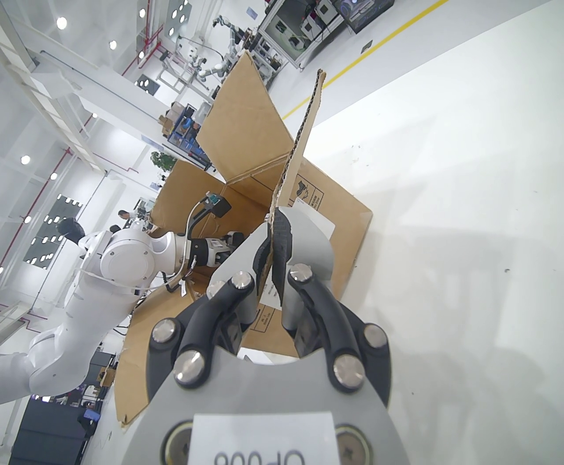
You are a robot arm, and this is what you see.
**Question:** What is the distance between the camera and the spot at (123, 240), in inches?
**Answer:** 13.1

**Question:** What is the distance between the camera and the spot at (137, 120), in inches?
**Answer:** 183.2

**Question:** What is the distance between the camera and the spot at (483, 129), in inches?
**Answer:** 9.2

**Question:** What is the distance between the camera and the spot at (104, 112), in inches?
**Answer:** 172.4

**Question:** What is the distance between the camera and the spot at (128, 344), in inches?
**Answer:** 10.8

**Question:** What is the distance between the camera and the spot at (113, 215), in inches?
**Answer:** 239.7

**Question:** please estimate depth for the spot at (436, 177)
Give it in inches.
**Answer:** 10.3

